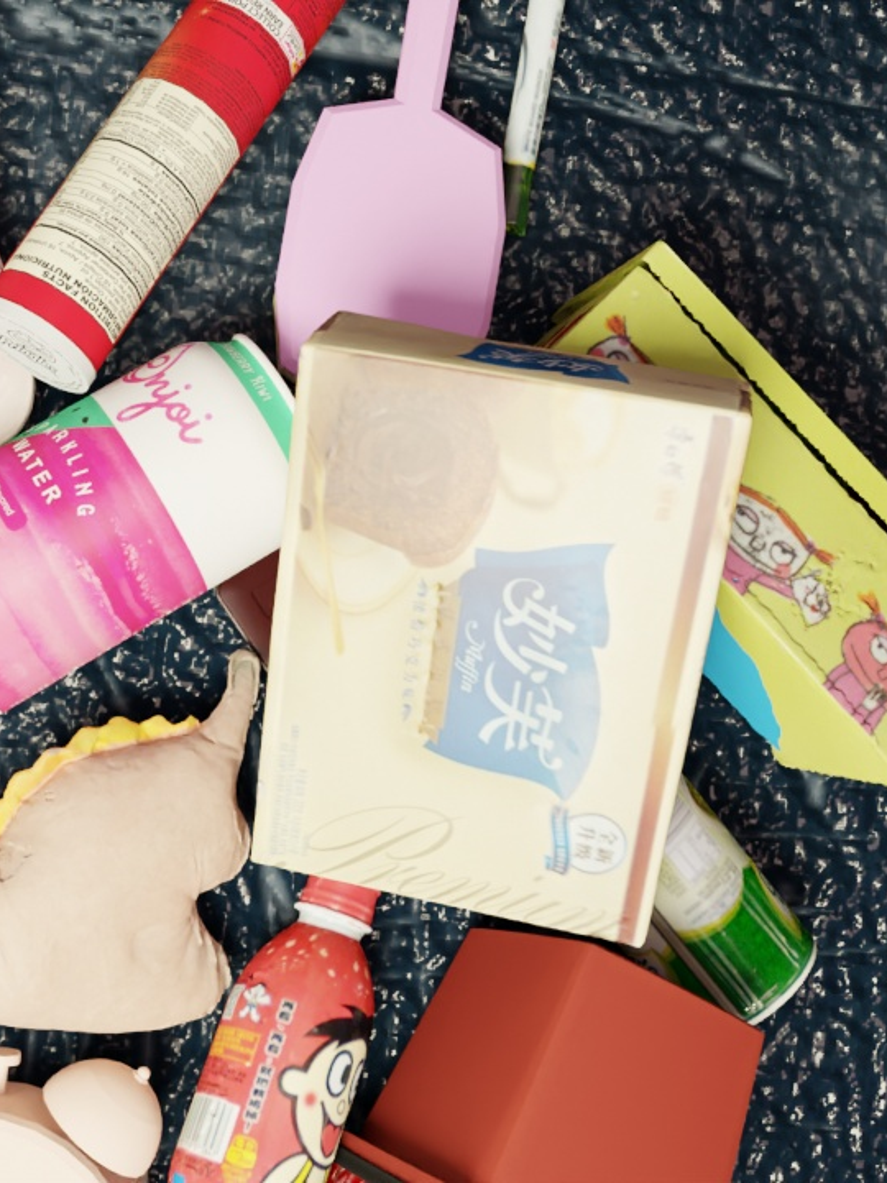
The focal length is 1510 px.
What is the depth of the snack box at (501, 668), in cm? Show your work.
Edge pixels: (534, 347), (425, 901)
True size ≈ 20.6 cm
Size in the image = sqrt((534 - 425)^2 + (901 - 347)^2) = 565 px
Distance from the camera = focal length * true size / size in the image = 1510 * 20.6 / 565 = 55.1 cm
